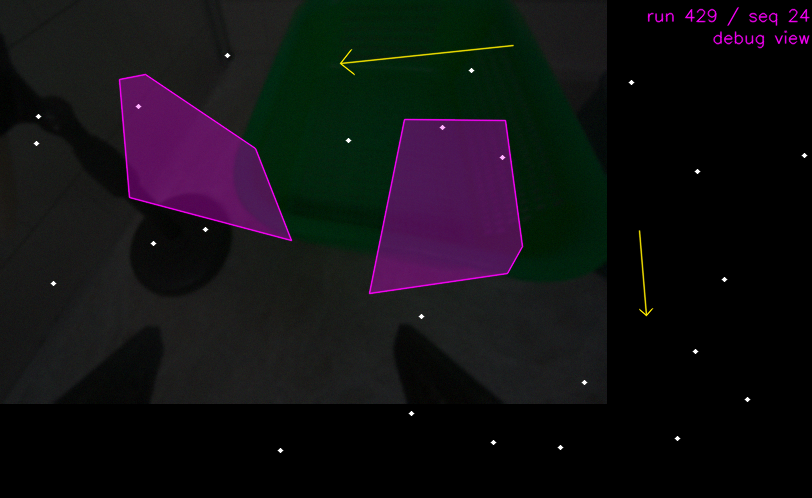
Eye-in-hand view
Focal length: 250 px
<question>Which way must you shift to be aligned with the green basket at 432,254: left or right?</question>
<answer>right</answer>
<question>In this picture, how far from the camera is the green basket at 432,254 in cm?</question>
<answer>15.3cm</answer>
